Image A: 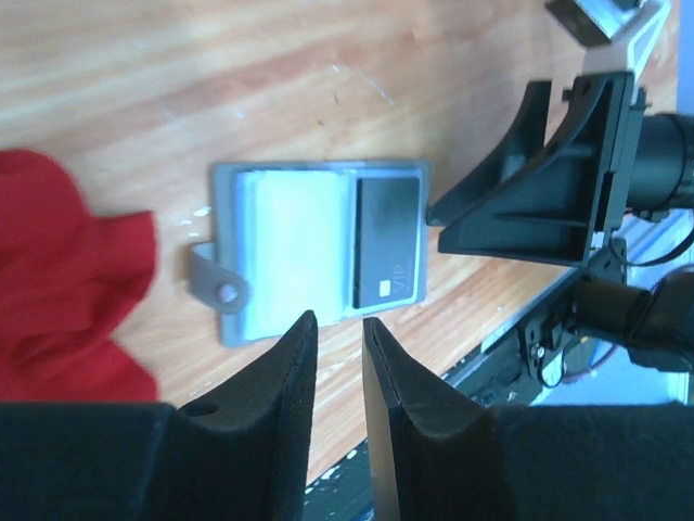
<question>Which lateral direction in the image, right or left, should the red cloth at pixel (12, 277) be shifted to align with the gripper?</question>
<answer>right</answer>
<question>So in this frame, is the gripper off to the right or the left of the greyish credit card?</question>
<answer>left</answer>
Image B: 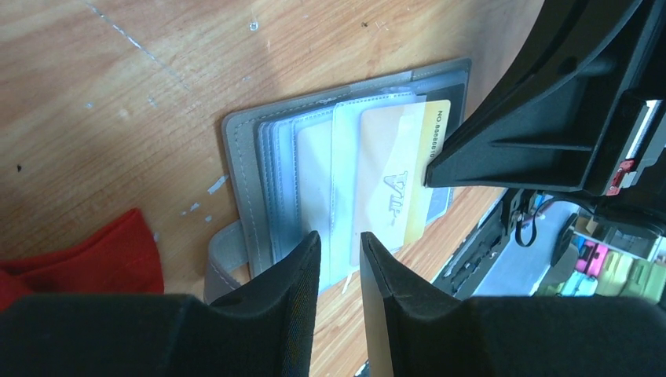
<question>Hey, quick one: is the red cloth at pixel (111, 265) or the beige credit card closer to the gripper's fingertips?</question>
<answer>the beige credit card</answer>
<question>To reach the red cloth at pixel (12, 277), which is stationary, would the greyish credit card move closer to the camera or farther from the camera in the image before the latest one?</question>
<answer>closer</answer>
